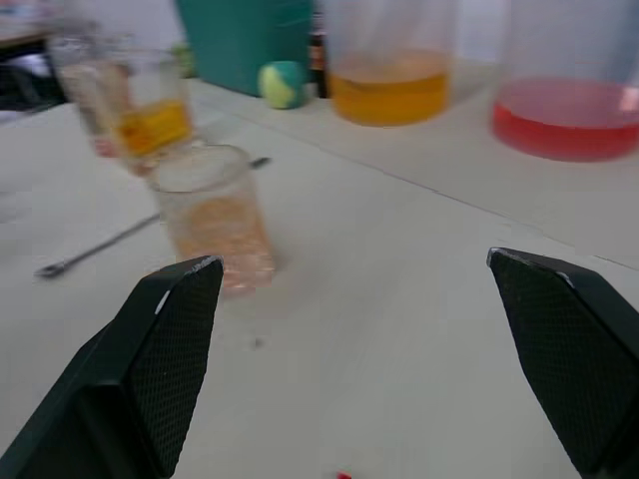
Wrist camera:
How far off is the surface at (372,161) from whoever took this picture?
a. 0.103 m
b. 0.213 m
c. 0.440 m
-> c.
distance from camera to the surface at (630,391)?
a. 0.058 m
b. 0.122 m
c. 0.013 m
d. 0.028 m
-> a.
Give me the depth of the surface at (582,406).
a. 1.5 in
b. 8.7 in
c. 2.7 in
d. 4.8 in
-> c.
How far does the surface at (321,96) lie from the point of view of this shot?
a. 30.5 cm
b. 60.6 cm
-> b.
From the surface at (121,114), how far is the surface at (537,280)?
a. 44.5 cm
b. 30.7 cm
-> a.
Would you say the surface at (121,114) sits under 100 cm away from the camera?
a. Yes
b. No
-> a.
